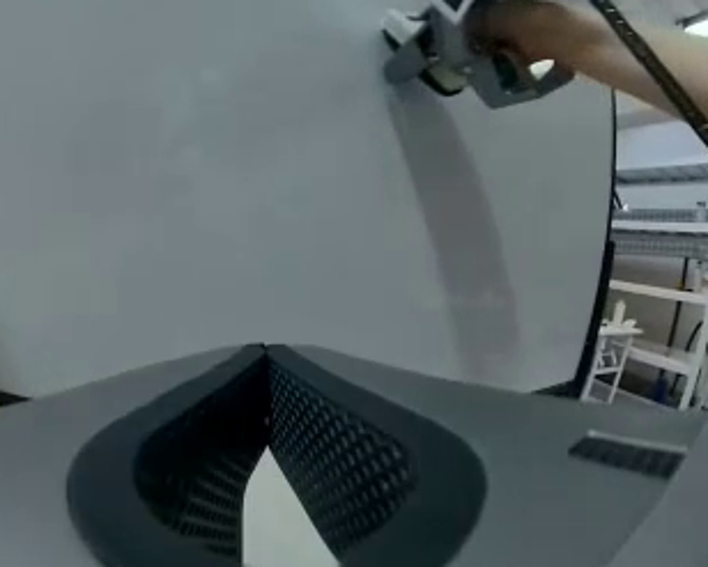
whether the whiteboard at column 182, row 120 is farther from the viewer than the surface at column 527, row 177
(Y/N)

N.

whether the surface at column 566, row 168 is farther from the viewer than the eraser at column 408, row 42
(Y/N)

Y.

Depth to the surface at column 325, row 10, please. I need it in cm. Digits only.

29.0

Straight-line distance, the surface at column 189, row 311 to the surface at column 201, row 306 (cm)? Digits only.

1.1

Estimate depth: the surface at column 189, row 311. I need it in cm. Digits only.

30.3

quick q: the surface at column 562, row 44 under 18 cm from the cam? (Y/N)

N.

